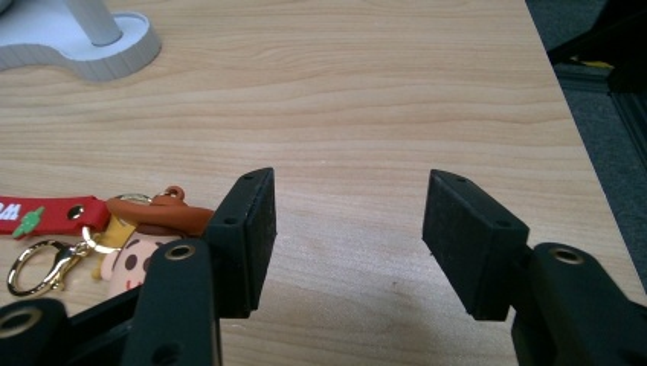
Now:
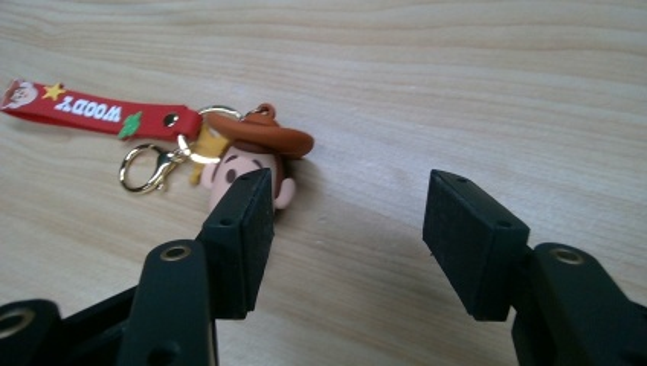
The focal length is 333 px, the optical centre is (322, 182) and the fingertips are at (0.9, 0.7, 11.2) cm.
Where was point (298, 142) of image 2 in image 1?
[205, 219]
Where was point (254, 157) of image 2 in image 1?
[157, 240]
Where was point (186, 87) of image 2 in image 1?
[99, 179]
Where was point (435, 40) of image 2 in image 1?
[339, 120]
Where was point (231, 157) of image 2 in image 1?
[132, 242]
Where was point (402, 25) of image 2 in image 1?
[309, 110]
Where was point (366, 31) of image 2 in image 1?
[279, 117]
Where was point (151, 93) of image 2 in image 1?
[59, 188]
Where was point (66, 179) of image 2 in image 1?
out of view
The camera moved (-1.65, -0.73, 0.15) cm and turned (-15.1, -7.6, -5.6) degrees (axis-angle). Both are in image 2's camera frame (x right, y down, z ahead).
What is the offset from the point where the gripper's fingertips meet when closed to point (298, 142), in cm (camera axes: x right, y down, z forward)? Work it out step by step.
Same point in image 1: (205, 219)
Lens distortion: small
Corrected for the turn = (205, 219) rotated by (15.1, 7.6, 5.6) degrees = (253, 122)
Parallax in x = 253 − 298 = -45 px
Pixels from centre = 253 − 322 = -69 px
Depth = (focal length × move right − pixels from centre × move ahead) ÷ parallax = (333 × (-1.65) − (-69) × 0.15) ÷ (-45) = (-549.45 − (-10.35)) ÷ (-45) = -539.1 ÷ (-45) = 12.0 cm
Right of the camera = (x − centre x) × depth ÷ focal length = (298 − 322) × 12.0 ÷ 333 = -0.9 cm
Down from the camera = (y − centre y) × depth ÷ focal length = (142 − 182) × 12.0 ÷ 333 = -1.4 cm
From the fingertips = (right, down, depth) − fingertips = (-0.9, -1.4, 12.0) − (0.9, 0.7, 11.2) = (-1.8, -2.1, 0.8) cm
Would the fingertips close on that exact spot? maybe
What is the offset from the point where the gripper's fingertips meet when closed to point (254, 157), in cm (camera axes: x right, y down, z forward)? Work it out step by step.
Same point in image 1: (157, 240)
Lens distortion: small
Corrected for the turn = (157, 240) rotated by (15.1, 7.6, 5.6) degrees = (209, 138)
Parallax in x = 209 − 254 = -45 px
Pixels from centre = 209 − 322 = -113 px
Depth = (focal length × move right − pixels from centre × move ahead) ÷ parallax = (333 × (-1.65) − (-113) × 0.15) ÷ (-45) = (-549.45 − (-16.95)) ÷ (-45) = -532.5 ÷ (-45) = 11.8 cm
Right of the camera = (x − centre x) × depth ÷ focal length = (254 − 322) × 11.8 ÷ 333 = -2.4 cm
Down from the camera = (y − centre y) × depth ÷ focal length = (157 − 182) × 11.8 ÷ 333 = -0.9 cm
From the fingertips = (right, down, depth) − fingertips = (-2.4, -0.9, 11.8) − (0.9, 0.7, 11.2) = (-3.3, -1.6, 0.6) cm
Would the fingertips close on that exact spot? maybe
